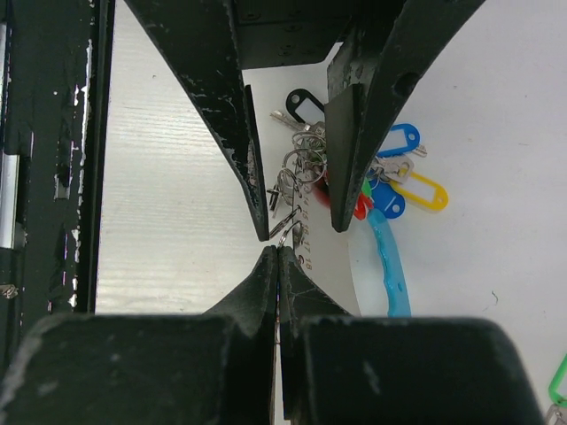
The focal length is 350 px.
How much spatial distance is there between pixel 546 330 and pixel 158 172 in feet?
1.057

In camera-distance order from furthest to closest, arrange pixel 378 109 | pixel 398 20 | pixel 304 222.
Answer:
1. pixel 304 222
2. pixel 378 109
3. pixel 398 20

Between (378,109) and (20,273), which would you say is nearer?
(378,109)

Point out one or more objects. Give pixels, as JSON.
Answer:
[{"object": "small ring", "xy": [286, 232]}]

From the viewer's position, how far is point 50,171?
0.254m

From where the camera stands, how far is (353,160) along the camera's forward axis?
13.0cm

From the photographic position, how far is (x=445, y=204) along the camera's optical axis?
0.265 metres

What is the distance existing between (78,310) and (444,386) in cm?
28.5

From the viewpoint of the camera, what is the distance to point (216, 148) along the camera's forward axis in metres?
0.261

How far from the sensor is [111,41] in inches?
10.26

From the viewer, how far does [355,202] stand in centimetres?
14.6

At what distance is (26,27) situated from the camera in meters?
0.255

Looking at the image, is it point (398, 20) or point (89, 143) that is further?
point (89, 143)

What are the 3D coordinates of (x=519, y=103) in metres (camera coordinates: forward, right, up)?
(0.269, 0.186, 0.087)

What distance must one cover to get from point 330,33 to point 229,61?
0.176ft

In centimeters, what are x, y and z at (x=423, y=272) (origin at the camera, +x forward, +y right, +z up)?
(26.4, 10.7, -4.5)

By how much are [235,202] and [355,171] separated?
0.143 m

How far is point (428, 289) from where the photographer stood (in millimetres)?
263
